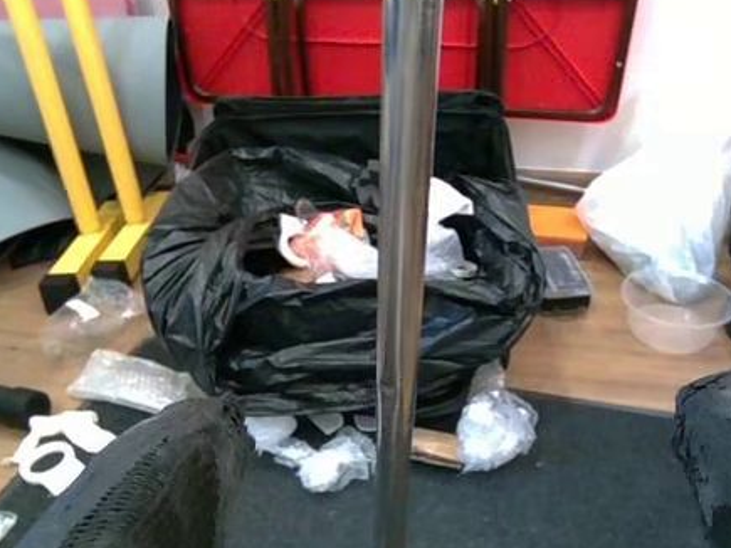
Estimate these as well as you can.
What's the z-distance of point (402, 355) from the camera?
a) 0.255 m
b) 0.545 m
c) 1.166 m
a)
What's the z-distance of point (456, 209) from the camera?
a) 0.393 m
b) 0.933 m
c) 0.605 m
b)
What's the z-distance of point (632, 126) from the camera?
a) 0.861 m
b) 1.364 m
b)
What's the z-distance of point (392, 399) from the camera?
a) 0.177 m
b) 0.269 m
b)
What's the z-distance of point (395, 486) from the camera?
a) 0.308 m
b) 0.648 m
a)
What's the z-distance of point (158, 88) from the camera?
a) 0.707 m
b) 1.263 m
b)
